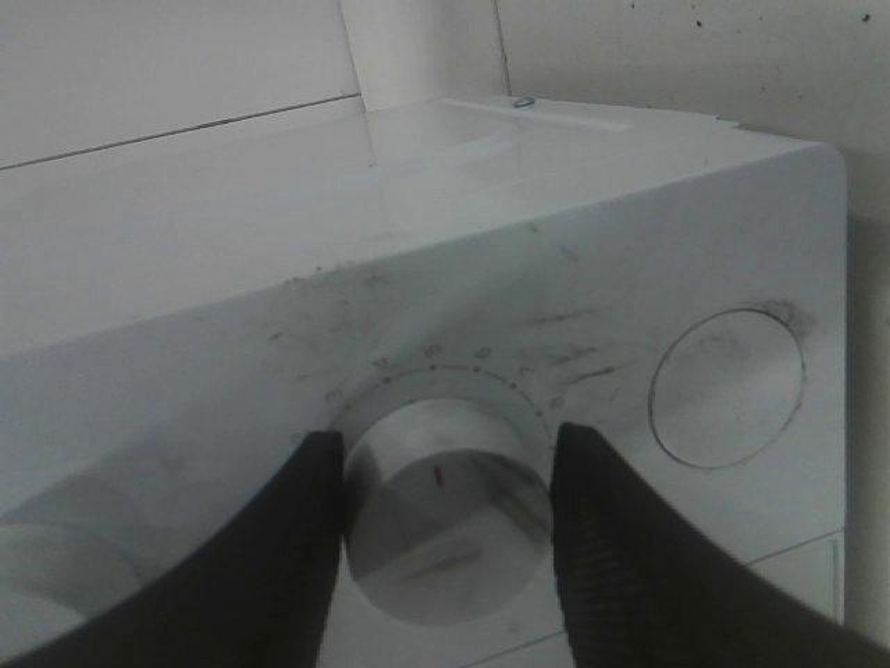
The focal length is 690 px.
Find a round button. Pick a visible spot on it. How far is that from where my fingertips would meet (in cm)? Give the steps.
Where the fingertips would meet: pixel (445, 488), depth: about 12.0 cm
Round button: pixel (727, 386), depth: about 14.4 cm
Forward = object depth - fingertip depth = 14.4 - 12.0 = 2.4 cm
Right of the fingertips: about 5.8 cm
Down from the fingertips: about -1.5 cm
Distance = sqrt(forward^2 + right^2 + down^2) = sqrt(2.4^2 + 5.8^2 + (-1.5)^2) = 6.5 cm
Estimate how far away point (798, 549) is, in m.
0.16
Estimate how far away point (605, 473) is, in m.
0.10
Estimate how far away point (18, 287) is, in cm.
14.5
